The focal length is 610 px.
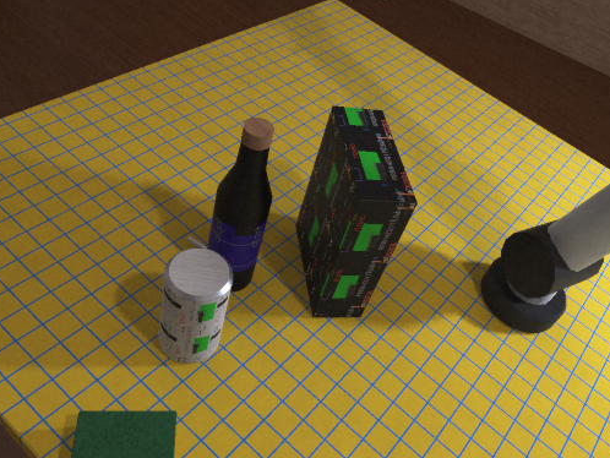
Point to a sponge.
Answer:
(123, 447)

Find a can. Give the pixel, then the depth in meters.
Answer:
[194, 304], 0.579 meters

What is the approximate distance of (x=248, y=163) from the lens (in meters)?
0.605

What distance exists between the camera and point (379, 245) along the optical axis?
0.648 metres

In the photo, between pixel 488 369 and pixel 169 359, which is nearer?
pixel 169 359

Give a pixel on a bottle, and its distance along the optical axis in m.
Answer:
[244,203], 0.631 m

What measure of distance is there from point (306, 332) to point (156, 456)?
227 millimetres

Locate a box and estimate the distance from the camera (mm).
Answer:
(352, 212), 610 mm

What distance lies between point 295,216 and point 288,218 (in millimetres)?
12

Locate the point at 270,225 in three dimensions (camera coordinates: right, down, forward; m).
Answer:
(-0.047, -0.004, 0.823)

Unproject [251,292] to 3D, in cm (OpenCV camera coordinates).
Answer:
(-6.4, 7.6, 74.3)

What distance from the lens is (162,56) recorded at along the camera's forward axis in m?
2.295

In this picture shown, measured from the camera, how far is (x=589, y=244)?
26.55 inches

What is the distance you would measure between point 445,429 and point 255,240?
0.298 metres

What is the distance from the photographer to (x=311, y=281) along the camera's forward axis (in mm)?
745

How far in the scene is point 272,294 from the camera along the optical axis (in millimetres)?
748

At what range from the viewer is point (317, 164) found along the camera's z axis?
0.735 meters

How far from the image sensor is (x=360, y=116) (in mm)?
682

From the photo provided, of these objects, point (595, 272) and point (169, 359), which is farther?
point (595, 272)

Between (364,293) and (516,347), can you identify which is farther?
(516,347)

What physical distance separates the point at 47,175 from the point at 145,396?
1.107 ft
